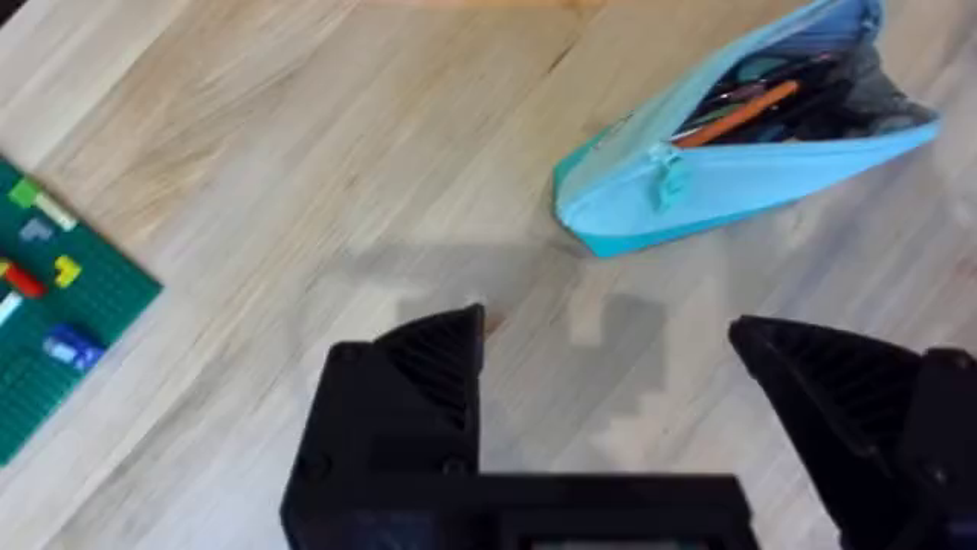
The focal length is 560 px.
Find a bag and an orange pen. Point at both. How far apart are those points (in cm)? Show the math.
Bag: pixel (646, 191), depth ~ 33.6 cm
Orange pen: pixel (718, 129), depth ~ 36.7 cm
Gap across the image ~ 7.3 cm
Depth gap = 36.7 - 33.6 = 3.1 cm
Straight-line distance = sqrt(gap across the image**2 + depth gap**2) = sqrt(7.3**2 + 3.1**2) = 7.9 cm
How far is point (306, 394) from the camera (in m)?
0.39
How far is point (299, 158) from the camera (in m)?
0.40
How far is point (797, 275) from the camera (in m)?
0.41
